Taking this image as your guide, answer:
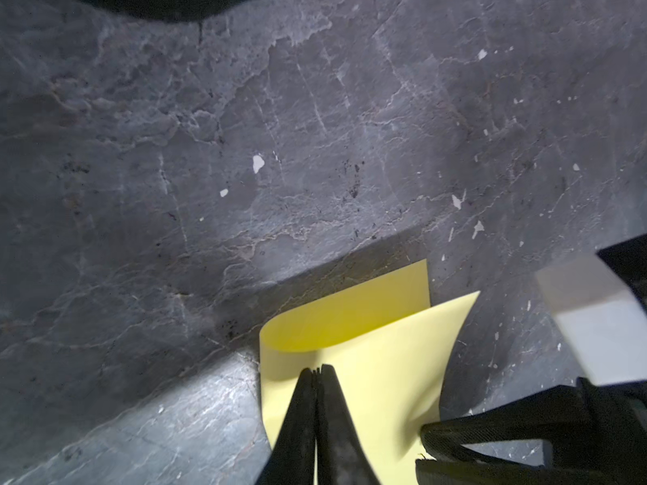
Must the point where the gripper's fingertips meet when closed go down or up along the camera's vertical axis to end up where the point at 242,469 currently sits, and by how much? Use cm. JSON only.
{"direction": "down", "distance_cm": 4.2}

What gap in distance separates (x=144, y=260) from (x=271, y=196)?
49 millimetres

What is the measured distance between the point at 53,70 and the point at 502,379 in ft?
0.887

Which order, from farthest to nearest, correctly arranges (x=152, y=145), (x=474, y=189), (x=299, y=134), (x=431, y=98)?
(x=474, y=189) > (x=431, y=98) > (x=299, y=134) > (x=152, y=145)

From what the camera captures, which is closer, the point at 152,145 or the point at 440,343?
the point at 152,145

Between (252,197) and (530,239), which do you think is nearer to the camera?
(252,197)

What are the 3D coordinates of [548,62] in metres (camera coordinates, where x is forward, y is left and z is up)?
(0.173, -0.145, 0.109)

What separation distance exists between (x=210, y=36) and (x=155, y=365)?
109 mm

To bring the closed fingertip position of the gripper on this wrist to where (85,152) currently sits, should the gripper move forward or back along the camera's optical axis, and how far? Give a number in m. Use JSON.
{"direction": "back", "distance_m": 0.017}

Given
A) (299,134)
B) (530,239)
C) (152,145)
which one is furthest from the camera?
(530,239)

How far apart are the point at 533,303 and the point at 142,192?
245 millimetres

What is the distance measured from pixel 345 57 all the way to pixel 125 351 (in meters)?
0.134

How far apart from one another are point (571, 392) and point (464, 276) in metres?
0.066

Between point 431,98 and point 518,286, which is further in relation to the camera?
point 518,286

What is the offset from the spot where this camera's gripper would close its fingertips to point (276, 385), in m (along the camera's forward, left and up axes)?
(0.021, 0.017, -0.010)

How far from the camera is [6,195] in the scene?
2.88 inches

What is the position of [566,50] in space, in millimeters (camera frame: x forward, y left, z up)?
(180, -162, 120)

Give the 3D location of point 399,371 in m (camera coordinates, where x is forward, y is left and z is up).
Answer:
(0.146, -0.039, -0.063)

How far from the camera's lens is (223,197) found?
9.8 centimetres

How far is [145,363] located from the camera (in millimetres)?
95

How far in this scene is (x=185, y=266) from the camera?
0.315 feet

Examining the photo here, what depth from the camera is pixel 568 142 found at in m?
0.194

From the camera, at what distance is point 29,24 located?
0.070 meters

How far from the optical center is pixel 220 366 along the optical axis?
0.107 metres

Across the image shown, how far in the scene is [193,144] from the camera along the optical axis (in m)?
0.092

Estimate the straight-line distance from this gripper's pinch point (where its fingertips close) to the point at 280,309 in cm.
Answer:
3.1

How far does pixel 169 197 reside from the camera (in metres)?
0.091
